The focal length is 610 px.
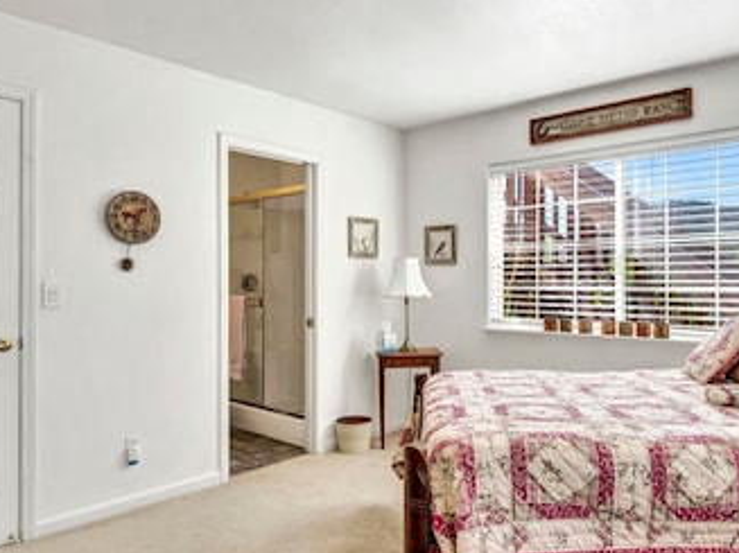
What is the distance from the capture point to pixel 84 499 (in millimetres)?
3132

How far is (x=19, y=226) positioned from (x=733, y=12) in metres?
3.48

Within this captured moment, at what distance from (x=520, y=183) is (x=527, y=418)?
280cm

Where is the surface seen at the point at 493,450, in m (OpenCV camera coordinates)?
(0.35, 0.48, 1.66)

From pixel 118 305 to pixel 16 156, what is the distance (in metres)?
0.86

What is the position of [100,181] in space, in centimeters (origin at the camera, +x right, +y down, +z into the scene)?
(-138, -49, 322)

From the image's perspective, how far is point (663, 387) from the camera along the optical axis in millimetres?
2416

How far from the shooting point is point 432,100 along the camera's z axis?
13.6 feet

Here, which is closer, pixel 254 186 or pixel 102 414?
pixel 102 414

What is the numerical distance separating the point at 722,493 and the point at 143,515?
2751mm

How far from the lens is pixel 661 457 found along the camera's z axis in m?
1.62

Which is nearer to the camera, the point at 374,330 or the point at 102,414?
the point at 102,414

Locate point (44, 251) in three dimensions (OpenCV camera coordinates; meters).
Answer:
(-1.56, -0.12, 3.02)

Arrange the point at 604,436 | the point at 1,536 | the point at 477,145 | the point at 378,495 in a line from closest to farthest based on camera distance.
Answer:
the point at 604,436
the point at 1,536
the point at 378,495
the point at 477,145

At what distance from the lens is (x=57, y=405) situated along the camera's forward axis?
3049 millimetres

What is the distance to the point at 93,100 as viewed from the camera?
3.20m

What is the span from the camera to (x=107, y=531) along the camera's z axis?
9.91ft

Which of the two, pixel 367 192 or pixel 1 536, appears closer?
pixel 1 536

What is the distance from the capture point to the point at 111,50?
3244mm

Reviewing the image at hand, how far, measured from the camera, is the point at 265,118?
13.1 ft

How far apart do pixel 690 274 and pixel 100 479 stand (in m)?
3.47

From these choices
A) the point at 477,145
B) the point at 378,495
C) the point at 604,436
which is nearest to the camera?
the point at 604,436

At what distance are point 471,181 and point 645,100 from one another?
53.7 inches
